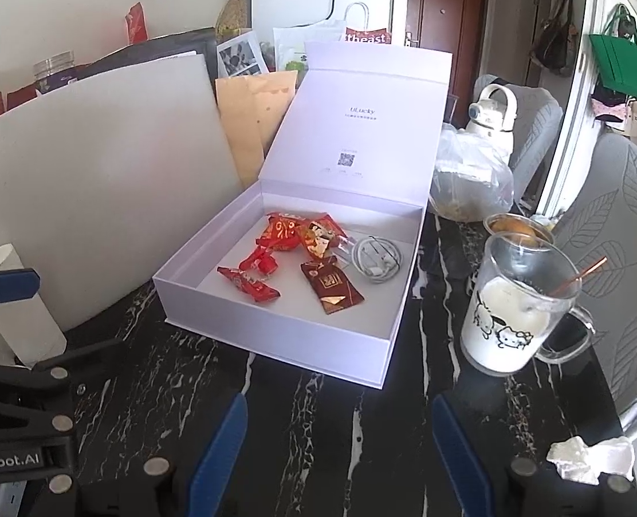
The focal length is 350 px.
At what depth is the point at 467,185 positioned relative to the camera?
0.448m

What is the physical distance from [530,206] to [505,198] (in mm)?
1930

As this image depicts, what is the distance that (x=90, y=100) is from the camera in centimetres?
27.7

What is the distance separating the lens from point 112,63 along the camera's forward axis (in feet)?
1.303

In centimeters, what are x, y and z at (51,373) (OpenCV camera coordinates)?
(-9.8, 3.7, 9.5)

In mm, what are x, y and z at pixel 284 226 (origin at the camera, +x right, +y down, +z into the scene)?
(-40, -38, 418)

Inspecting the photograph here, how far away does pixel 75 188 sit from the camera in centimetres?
29.2

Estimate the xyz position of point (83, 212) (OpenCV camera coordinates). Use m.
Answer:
(-0.245, -0.055, 0.307)

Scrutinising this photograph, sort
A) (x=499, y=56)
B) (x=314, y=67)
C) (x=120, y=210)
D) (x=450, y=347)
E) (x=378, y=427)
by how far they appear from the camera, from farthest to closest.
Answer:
(x=499, y=56), (x=314, y=67), (x=120, y=210), (x=450, y=347), (x=378, y=427)

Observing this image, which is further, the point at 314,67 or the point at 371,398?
the point at 314,67

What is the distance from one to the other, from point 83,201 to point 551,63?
2.468 meters

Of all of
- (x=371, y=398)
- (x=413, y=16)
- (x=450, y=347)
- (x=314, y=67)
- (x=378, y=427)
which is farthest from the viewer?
(x=413, y=16)

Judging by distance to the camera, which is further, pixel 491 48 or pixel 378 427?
pixel 491 48

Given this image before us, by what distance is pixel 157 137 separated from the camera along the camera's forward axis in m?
0.370

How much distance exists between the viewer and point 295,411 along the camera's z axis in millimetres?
262

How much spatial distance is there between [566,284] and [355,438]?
211mm

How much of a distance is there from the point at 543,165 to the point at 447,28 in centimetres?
239.0

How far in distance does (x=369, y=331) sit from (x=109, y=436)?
259 millimetres

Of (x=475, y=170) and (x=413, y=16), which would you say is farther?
(x=413, y=16)

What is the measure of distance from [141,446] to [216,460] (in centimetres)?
21.1

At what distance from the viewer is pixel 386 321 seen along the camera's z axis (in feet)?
1.109

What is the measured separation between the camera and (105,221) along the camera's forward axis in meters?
0.332

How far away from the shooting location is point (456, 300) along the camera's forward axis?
0.366 metres
